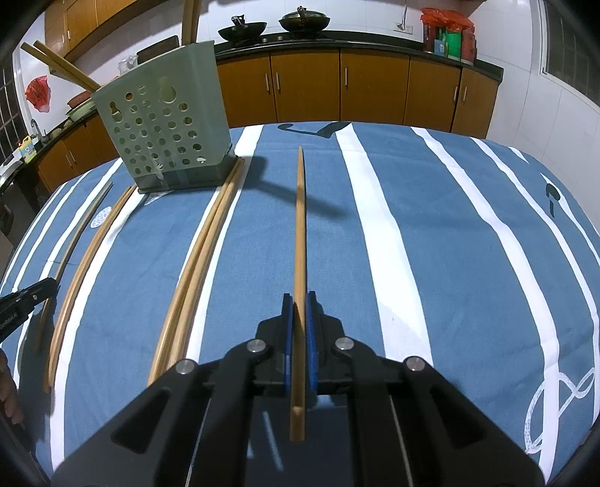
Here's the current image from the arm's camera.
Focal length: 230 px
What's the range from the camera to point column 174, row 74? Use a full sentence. From the viewpoint of this photo, point column 174, row 74 is 12.6 centimetres away.
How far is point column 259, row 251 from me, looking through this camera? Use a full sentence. The range from the camera to point column 259, row 251 is 16.1 centimetres.
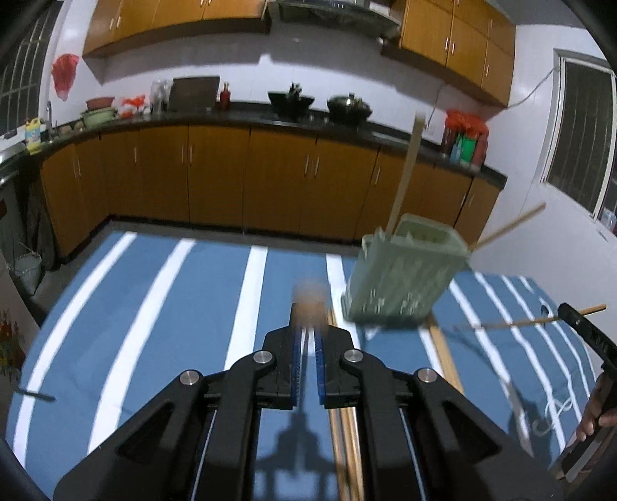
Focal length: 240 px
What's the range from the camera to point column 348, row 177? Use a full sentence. From the viewpoint of this photo, point column 348, row 177 is 139.2 centimetres away.
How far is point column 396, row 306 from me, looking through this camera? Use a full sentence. The range from the camera to point column 396, row 306 is 29.8 centimetres.
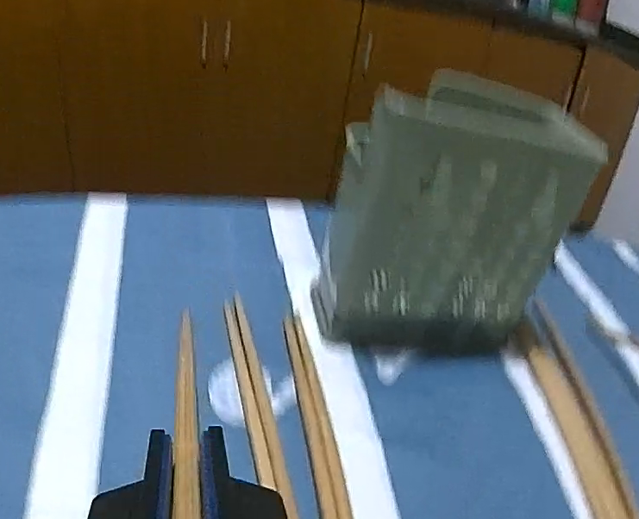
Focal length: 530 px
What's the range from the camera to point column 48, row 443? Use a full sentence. From the viewpoint of this photo, point column 48, row 443 is 20.1 centimetres away.
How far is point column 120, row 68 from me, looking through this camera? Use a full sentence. The range from the camera to point column 120, row 68 is 124.6 centimetres.
